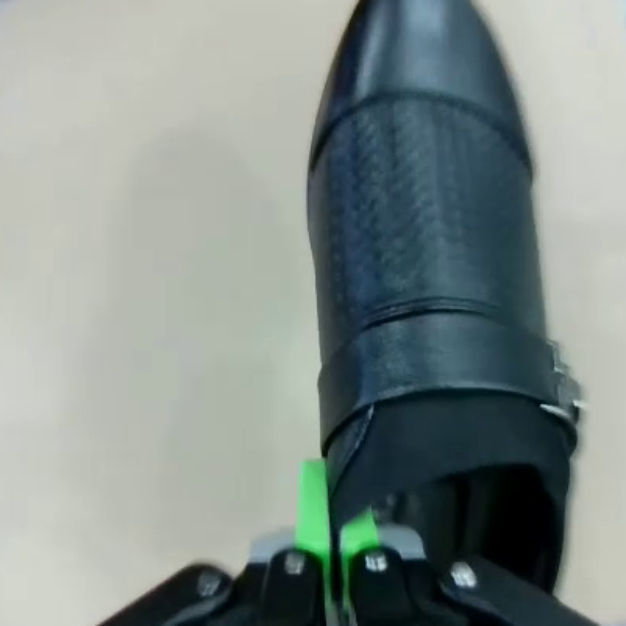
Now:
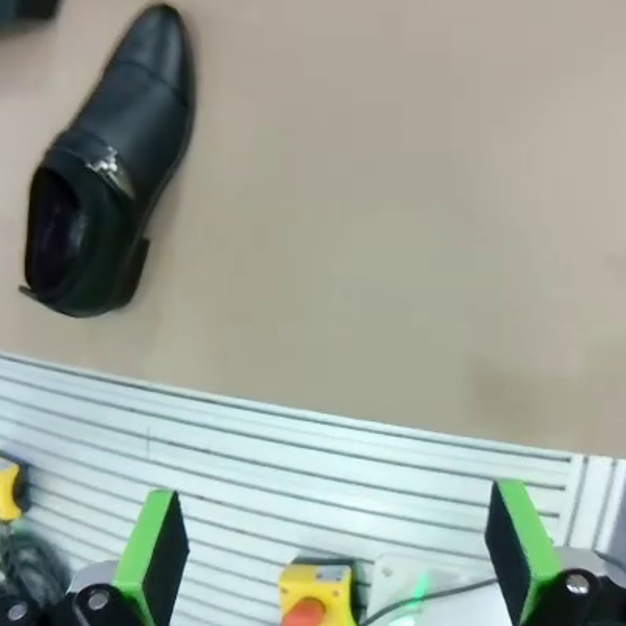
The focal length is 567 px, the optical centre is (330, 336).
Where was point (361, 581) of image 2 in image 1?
out of view
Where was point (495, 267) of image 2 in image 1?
hidden
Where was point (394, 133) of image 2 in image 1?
[224, 384]
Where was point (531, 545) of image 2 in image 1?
on the gripper
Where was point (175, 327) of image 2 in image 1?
[72, 607]
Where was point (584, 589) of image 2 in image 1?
on the gripper
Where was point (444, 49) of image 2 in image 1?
[255, 271]
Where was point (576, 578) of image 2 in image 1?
on the gripper
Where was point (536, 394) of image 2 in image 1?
hidden
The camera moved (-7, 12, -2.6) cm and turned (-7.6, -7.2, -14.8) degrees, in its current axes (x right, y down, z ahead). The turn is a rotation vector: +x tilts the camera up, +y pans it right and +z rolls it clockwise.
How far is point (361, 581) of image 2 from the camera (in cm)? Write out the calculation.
Match in image 1: out of view, so can't triangulate
Estimated depth ~ 59.0 cm
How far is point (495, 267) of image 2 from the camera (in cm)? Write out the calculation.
Match in image 1: hidden, so can't triangulate
Estimated depth ~ 39.1 cm
